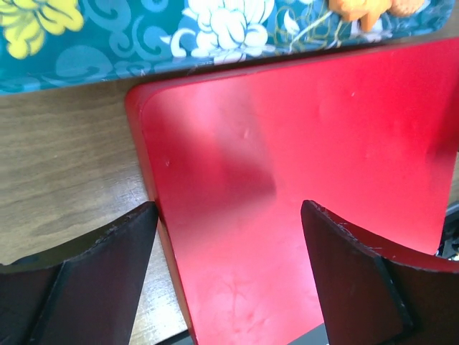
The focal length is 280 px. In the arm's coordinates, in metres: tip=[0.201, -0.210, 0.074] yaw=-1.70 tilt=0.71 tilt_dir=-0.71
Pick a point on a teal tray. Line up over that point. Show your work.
Teal tray: at (58, 43)
Going straight down, the gripper lands at: (225, 205)
Offset right in the picture ≈ -0.070 m
Offset up in the picture ≈ 0.085 m
Picture right, in the arm's axes = (cos(yaw), sin(yaw)) = (cos(-1.70), sin(-1.70)) = (-0.129, -0.992)
Picture up, in the arm's axes = (-sin(yaw), cos(yaw)) = (0.992, -0.129)
Move = offset right × picture right + offset up × picture up = -0.070 × (-0.129, -0.992) + 0.085 × (0.992, -0.129) = (0.093, 0.058) m
Goal = tip + move = (0.201, -0.210) + (0.093, 0.058) = (0.294, -0.152) m
Length of the move = √(0.093² + 0.058²) = 0.110 m
Lined up already (within 0.02 m)? 0.110 ≥ 0.02, so no
